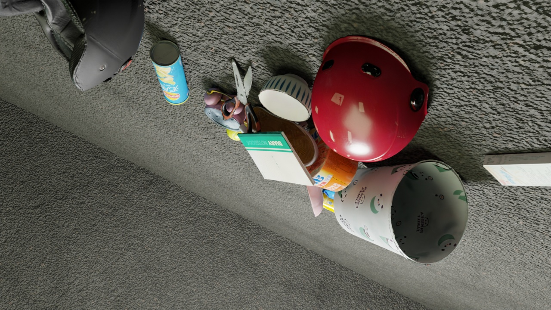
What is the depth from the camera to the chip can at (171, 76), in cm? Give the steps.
Edge pixels: (160, 40), (182, 104)
Real size across the line of sight: about 17.1 cm
Size in the image = sqrt((182 - 160)^2 + (104 - 40)^2) = 68 px
Focal length: about 390 px
Distance from the camera = focal length * real size / size in the image = 390 * 17.1 / 68 = 98.1 cm
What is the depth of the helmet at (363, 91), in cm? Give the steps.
Edge pixels: (368, 37), (368, 162)
Real size across the line of sight: about 22.2 cm
Size in the image = 162 - 37 = 125 px
Distance from the camera = focal length * real size / size in the image = 390 * 22.2 / 125 = 69.3 cm
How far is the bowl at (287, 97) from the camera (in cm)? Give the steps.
Edge pixels: (258, 97), (311, 97)
Real size across the line of sight: about 11.1 cm
Size in the image = 311 - 258 = 53 px
Distance from the camera = focal length * real size / size in the image = 390 * 11.1 / 53 = 81.7 cm
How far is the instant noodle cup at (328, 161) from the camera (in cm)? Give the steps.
Edge pixels: (309, 132), (357, 168)
Real size across the line of sight: about 15.1 cm
Size in the image = sqrt((357 - 309)^2 + (168 - 132)^2) = 60 px
Distance from the camera = focal length * real size / size in the image = 390 * 15.1 / 60 = 98.2 cm
